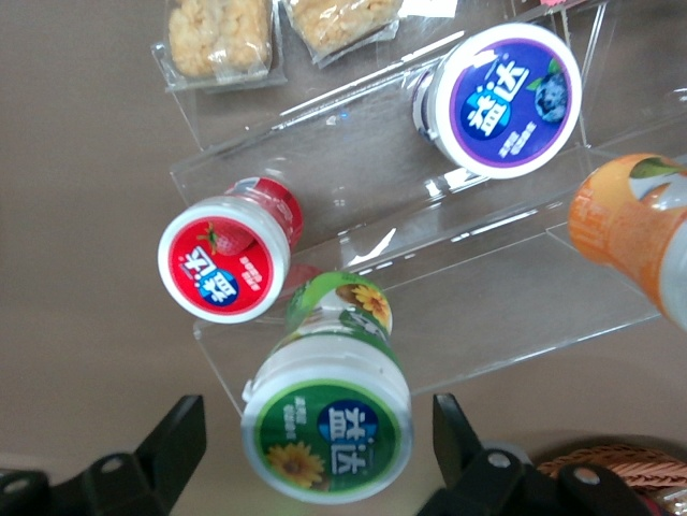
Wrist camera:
The 3D distance between the spot at [89, 268] and the spot at [550, 240] comes to 36.5 cm.
The scene depth at the spot at [550, 240] is 19.9 cm.
The segment joining the spot at [133, 70] and the spot at [236, 274] has a length of 23.0 cm.
The scene depth at the spot at [236, 274] is 17.7 cm.
The range from the camera to the spot at [49, 245] is 35.7 cm.
The z-distance from the camera to the spot at [589, 122] is 31.1 cm.
